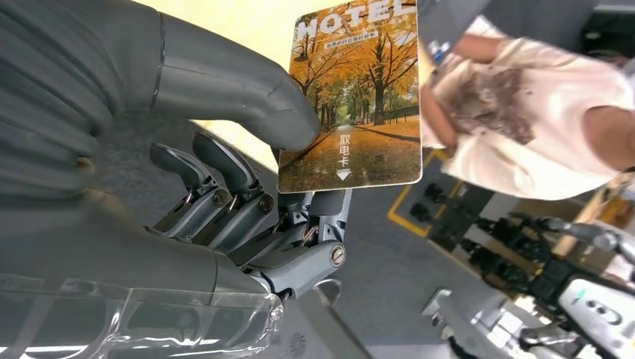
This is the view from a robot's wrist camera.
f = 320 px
Which is nearest the camera out of the spot at column 549, row 257 and the cream printed T-shirt at column 539, row 112? Reply in plain English.
Answer: Between the spot at column 549, row 257 and the cream printed T-shirt at column 539, row 112, the one closer to the camera is the cream printed T-shirt at column 539, row 112.
what depth is the spot at column 541, row 155 at
Reply in plain English.
Answer: Relative to the camera, the spot at column 541, row 155 sits at a depth of 861 millimeters.
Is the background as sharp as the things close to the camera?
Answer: No, it's blurrier.
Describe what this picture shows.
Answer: A dark robotic hand holds a hotel card with an autumn tree scene on it, while a person in a cream printed shirt and some equipment appear blurred in the background.
Which sits in front relative to the camera, the spot at column 540, row 257 or the spot at column 570, row 124? Reply in plain English.
Answer: Between the spot at column 540, row 257 and the spot at column 570, row 124, the one that comes first in depth is the spot at column 570, row 124.
Depth-wise, the spot at column 618, row 115 or the spot at column 463, row 209: which comes first? Reply in plain English.
Answer: From the camera's viewpoint, the closer of the spot at column 618, row 115 and the spot at column 463, row 209 is the spot at column 618, row 115.
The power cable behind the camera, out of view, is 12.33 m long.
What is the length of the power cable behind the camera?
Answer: 12.33 m
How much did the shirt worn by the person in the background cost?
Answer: I can't tell the shirt's price from the photo.
